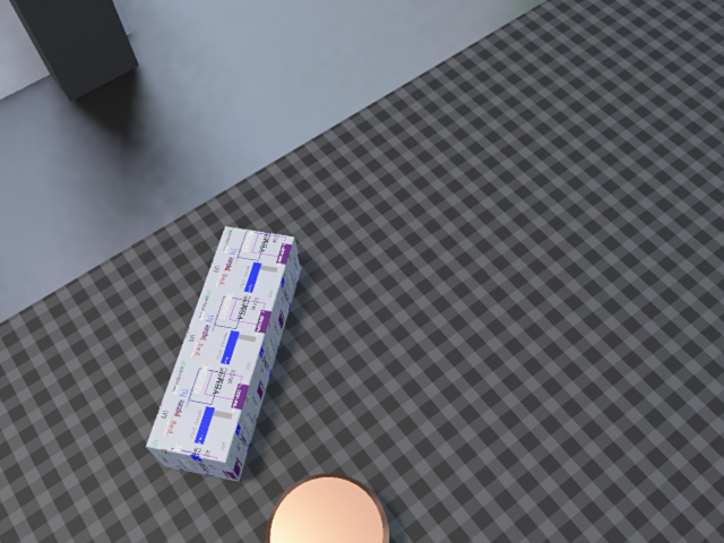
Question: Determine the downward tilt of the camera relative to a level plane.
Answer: 59°

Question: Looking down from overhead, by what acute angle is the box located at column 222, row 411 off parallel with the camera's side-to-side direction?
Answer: 78°

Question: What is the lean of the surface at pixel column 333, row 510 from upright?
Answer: 90°

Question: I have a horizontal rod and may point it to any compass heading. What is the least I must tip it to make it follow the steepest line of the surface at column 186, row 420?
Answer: 0°

